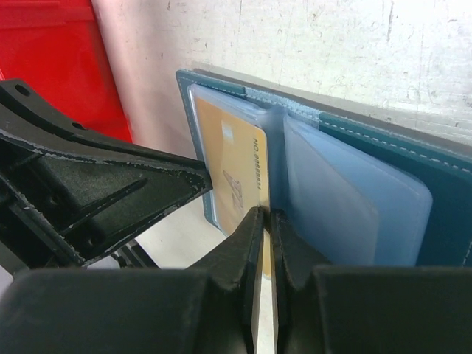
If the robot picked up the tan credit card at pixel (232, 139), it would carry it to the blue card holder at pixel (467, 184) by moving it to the right in the frame.
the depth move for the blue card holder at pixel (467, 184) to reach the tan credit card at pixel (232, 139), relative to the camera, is farther
